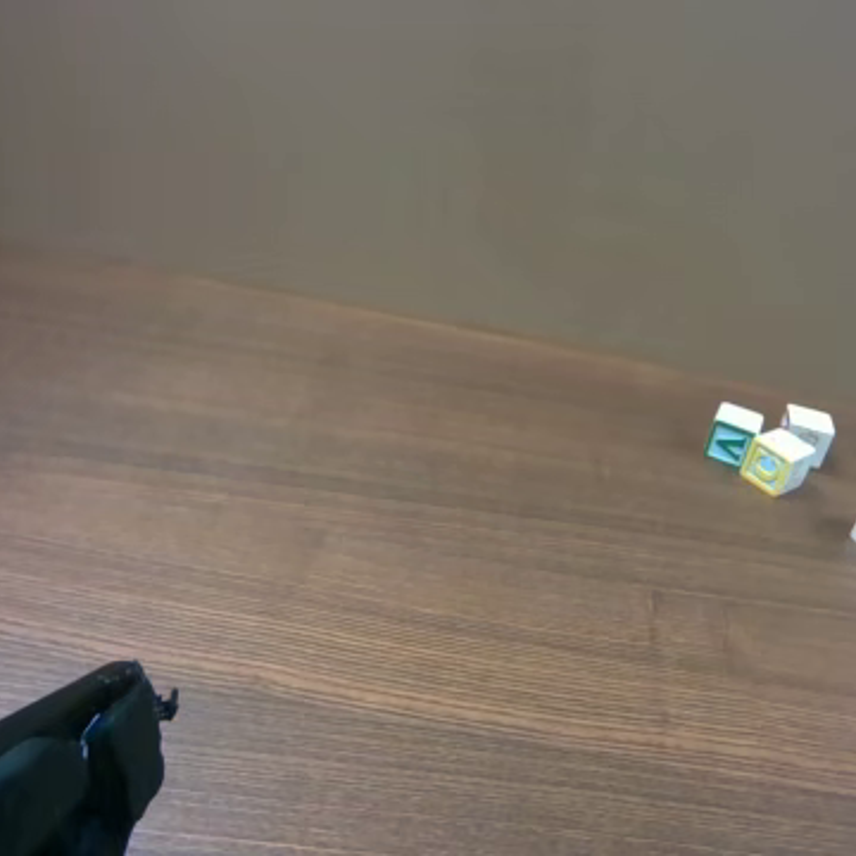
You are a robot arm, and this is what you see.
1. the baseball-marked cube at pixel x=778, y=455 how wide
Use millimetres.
Somewhere near 41 millimetres.
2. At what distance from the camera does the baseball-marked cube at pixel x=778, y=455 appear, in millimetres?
Roughly 483 millimetres from the viewpoint.
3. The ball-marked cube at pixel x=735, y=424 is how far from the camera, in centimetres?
It's roughly 50.3 centimetres from the lens.
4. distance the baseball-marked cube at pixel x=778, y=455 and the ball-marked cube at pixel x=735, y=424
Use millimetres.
Roughly 35 millimetres in a straight line.
